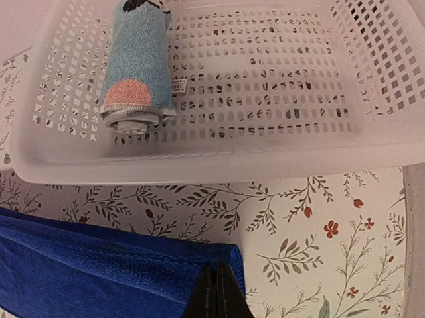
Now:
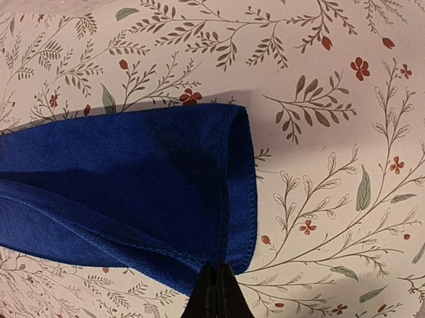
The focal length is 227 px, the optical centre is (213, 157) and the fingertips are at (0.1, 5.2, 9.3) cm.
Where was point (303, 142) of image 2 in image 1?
[281, 284]
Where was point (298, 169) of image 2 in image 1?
[276, 301]
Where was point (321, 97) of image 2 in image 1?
[298, 253]
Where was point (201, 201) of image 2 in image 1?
out of view
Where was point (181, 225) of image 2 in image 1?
out of view
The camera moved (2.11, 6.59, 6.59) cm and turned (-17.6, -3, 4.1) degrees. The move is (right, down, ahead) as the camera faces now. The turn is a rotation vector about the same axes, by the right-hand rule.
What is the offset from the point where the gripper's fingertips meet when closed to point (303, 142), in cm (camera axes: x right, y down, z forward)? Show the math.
In image 1: (281, 284)
Lens distortion: too large to triangulate
Depth by eye ≈ 14.7 cm
Right of the camera ≈ 6.2 cm
Down from the camera ≈ -1.0 cm
Offset = (right, down, depth) - fingertips = (6.2, -1.0, 14.7) - (0.1, 5.2, 9.3) = (6.1, -6.2, 5.4) cm
Is that point where the fingertips would close? no
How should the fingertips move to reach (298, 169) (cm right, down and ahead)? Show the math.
In image 1: (276, 301)
Lens distortion: too large to triangulate
Depth by eye ≈ 15.0 cm
Right of the camera ≈ 5.9 cm
Down from the camera ≈ 0.9 cm
Offset = (right, down, depth) - fingertips = (5.9, 0.9, 15.0) - (0.1, 5.2, 9.3) = (5.8, -4.3, 5.7) cm
Is that point where the fingertips would close? no
